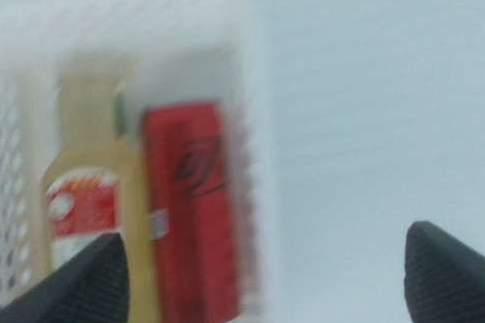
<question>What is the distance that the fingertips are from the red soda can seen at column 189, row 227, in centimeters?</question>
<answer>15.4</answer>
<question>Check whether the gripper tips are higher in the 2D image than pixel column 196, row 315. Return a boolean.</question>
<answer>true</answer>
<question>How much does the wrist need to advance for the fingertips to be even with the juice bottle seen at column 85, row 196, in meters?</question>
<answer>0.127</answer>
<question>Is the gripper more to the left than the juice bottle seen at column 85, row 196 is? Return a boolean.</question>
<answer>false</answer>
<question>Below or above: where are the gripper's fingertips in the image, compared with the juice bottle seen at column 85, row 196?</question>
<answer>below</answer>
